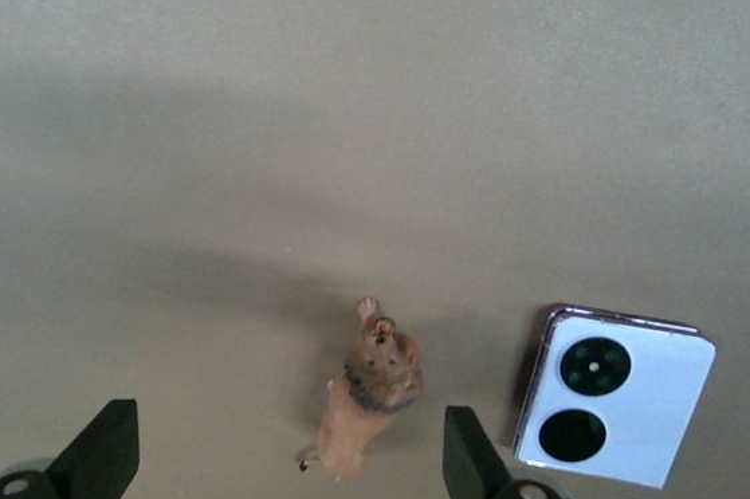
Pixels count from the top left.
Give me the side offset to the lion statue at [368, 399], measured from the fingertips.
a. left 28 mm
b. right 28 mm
b
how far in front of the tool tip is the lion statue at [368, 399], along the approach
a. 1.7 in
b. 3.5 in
a
